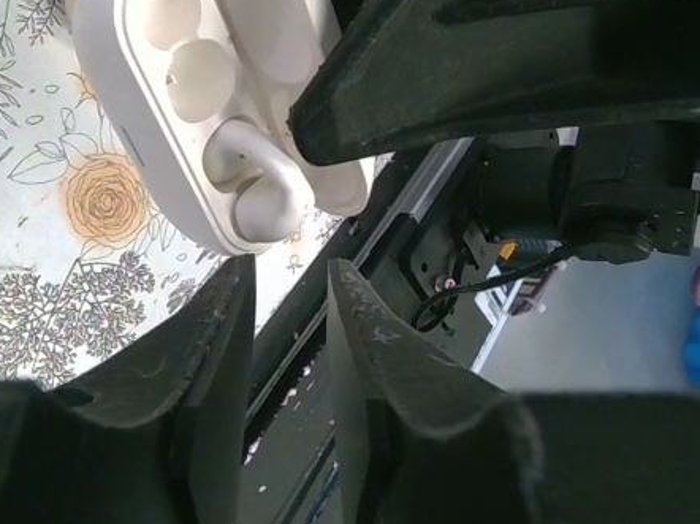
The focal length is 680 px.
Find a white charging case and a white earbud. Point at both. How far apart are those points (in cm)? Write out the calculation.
White charging case: at (203, 40), depth ≈ 12.7 cm
White earbud: at (246, 163), depth ≈ 13.4 cm
Offset in the image plane ≈ 2.4 cm
Depth offset = 13.4 − 12.7 = 0.7 cm
Total distance = √(offset in the image plane² + depth offset²) = √(2.4² + 0.7²) = 2.5 cm
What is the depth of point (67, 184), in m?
0.294
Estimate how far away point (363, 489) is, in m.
0.069
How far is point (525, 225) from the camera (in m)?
0.443
